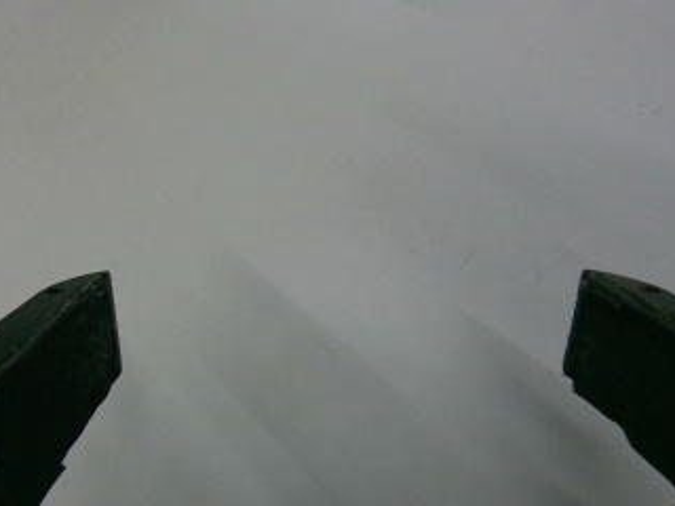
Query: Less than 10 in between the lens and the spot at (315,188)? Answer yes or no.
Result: Yes.
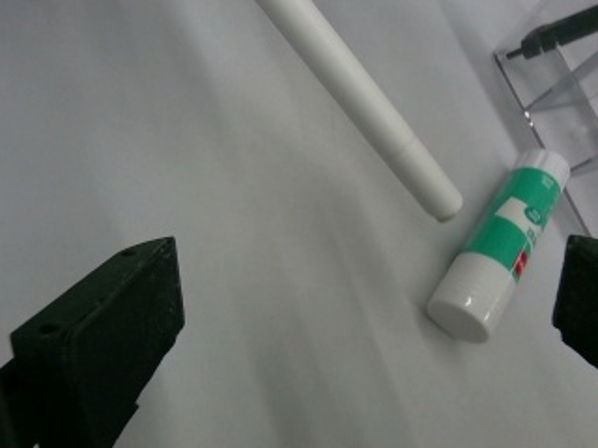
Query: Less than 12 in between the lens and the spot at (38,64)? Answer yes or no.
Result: Yes.
